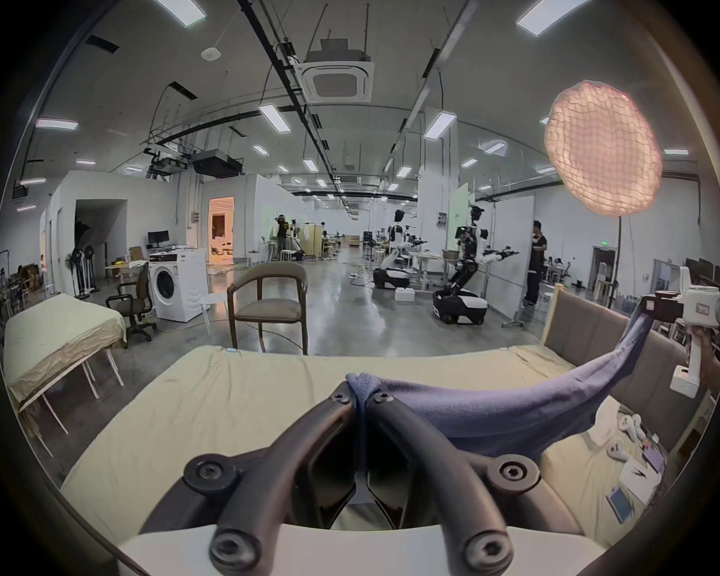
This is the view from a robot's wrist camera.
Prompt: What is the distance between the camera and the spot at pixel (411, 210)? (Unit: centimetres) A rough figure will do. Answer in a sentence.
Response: The estimated depth of the spot at pixel (411, 210) from the camera is 740 centimetres.

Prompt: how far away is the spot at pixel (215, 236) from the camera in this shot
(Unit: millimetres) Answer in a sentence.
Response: The range from the camera to the spot at pixel (215, 236) is 6475 millimetres.

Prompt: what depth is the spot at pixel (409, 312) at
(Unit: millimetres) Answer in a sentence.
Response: The spot at pixel (409, 312) appears at a camera distance of 2985 millimetres.

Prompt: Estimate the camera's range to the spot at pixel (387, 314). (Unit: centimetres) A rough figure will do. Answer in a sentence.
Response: The spot at pixel (387, 314) appears at a camera distance of 289 centimetres.

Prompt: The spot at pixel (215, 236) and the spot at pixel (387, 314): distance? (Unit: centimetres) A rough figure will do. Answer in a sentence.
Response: A string stretched from the spot at pixel (215, 236) to the spot at pixel (387, 314) would measure 698 centimetres.

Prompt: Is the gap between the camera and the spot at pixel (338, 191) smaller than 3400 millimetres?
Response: Nope

